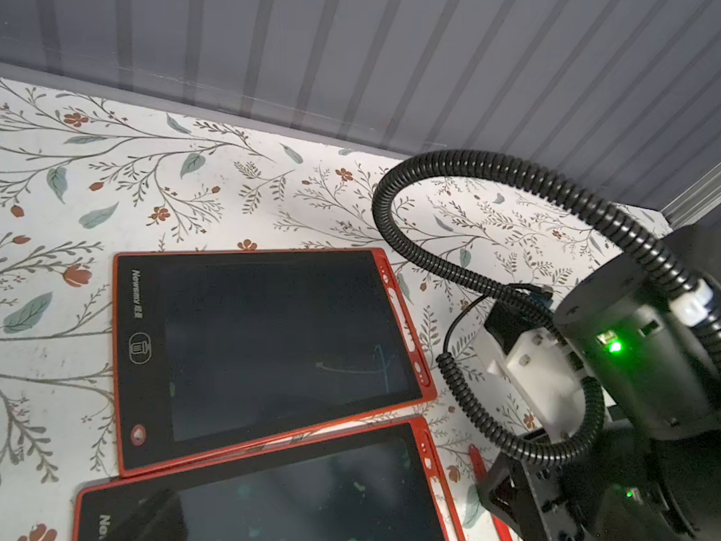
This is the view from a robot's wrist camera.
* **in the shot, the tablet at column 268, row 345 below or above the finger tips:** Above
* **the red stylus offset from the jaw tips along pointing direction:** 175 mm
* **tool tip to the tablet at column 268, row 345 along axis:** 192 mm
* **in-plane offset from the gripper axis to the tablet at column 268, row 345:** Left 87 mm, down 101 mm
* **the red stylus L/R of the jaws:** Right
